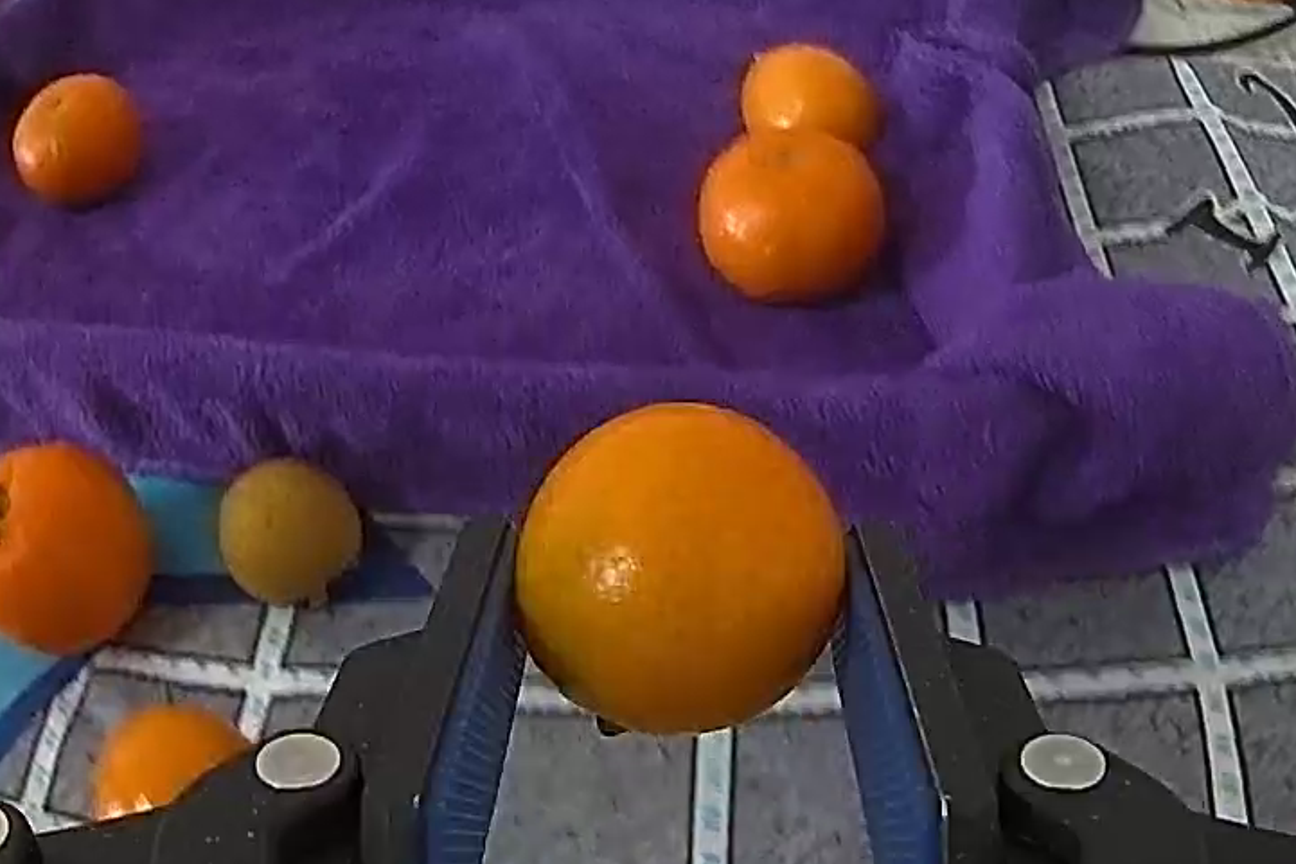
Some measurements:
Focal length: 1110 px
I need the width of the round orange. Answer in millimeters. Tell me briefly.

Roughly 32 millimeters.

